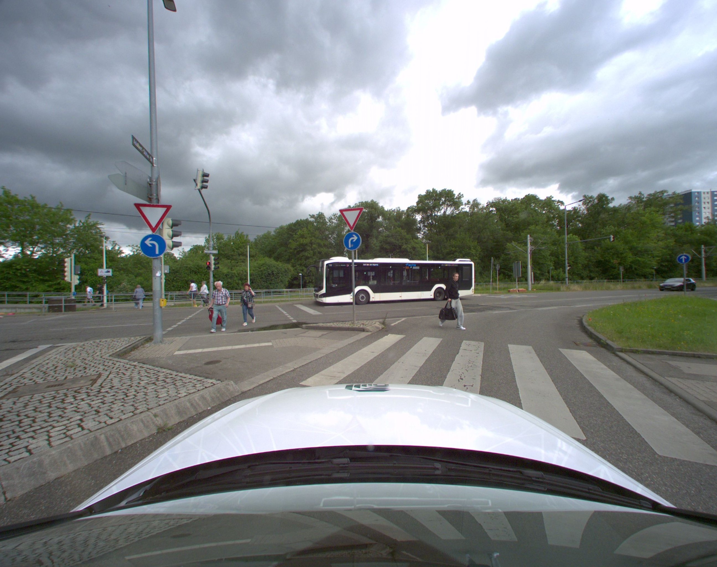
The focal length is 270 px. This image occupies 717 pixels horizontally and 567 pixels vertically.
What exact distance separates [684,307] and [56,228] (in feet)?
155

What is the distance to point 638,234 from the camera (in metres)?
61.1

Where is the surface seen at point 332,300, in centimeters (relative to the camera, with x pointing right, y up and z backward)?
(-194, -113, -1648)

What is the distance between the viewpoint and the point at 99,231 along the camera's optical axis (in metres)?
33.0

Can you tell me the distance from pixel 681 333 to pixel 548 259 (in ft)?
188

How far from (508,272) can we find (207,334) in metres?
58.7

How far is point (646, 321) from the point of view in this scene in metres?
7.97

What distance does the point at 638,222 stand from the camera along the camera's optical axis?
65308 mm

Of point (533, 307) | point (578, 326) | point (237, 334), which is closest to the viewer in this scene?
point (237, 334)

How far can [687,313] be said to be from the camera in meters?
8.97

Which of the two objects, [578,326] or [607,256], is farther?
[607,256]

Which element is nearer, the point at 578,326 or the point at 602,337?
the point at 602,337

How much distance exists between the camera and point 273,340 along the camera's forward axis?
273 inches

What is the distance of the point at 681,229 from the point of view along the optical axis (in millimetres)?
71989

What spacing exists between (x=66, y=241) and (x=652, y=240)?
328 ft

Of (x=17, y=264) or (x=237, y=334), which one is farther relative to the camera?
(x=17, y=264)

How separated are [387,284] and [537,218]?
62.5m

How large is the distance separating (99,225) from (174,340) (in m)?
39.5

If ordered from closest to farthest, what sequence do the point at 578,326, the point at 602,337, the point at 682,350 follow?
the point at 682,350 < the point at 602,337 < the point at 578,326

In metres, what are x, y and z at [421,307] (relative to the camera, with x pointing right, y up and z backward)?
(3.23, -1.40, -14.80)

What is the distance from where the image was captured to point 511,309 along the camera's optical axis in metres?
13.6

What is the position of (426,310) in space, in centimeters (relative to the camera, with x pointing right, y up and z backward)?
(310, -139, -1310)

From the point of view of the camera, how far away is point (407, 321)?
9.79 metres
